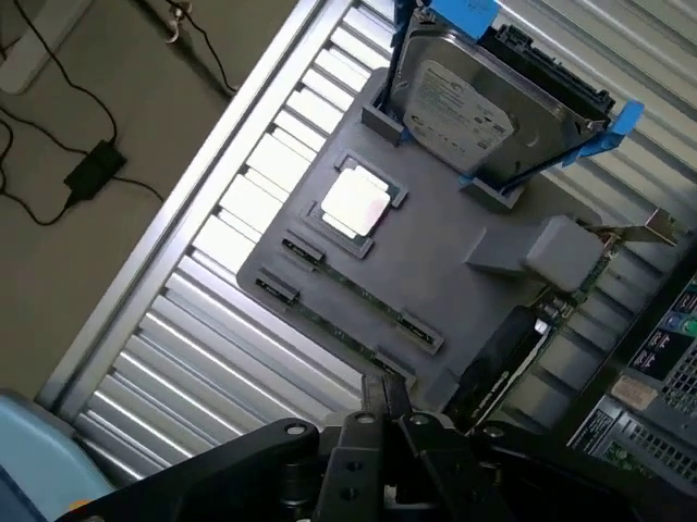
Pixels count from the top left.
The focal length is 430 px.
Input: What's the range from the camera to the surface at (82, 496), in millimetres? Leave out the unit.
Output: 310
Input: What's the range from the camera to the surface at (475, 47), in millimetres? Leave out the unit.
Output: 186
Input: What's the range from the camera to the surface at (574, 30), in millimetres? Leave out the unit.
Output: 340
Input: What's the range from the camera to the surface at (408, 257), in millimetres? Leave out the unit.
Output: 337
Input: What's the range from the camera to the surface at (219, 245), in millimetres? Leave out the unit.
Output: 348
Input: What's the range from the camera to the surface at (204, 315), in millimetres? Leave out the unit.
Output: 354
